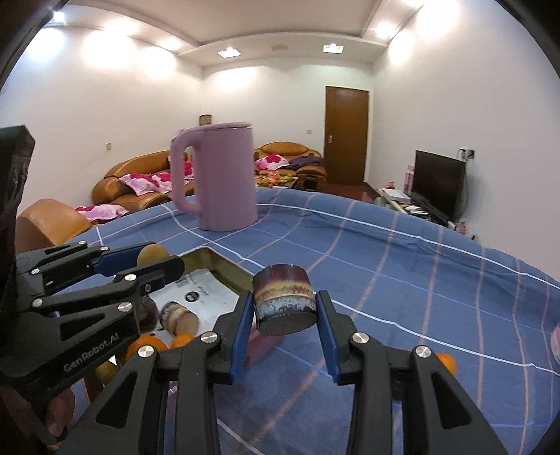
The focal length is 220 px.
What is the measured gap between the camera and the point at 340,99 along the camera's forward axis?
347.8 cm

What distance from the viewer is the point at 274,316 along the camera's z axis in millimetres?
100

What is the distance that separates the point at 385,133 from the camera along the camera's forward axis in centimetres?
290.3

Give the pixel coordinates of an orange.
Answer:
[448,362]

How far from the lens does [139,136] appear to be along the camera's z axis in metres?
2.363

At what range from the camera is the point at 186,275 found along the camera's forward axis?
0.878 feet

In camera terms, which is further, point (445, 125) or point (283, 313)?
point (445, 125)

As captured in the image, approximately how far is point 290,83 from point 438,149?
3.272m

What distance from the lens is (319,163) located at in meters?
3.453

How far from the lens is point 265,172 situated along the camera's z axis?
3.102 meters

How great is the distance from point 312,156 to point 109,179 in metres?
3.092

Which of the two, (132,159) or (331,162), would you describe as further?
(331,162)

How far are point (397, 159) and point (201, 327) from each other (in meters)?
3.116

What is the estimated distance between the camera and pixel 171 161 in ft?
1.077

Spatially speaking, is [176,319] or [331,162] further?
[331,162]

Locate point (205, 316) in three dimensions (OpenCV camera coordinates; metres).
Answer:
(-0.087, 0.086, 0.221)

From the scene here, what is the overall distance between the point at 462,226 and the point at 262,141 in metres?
3.866

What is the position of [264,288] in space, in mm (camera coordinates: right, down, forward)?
(-10, 25, 110)
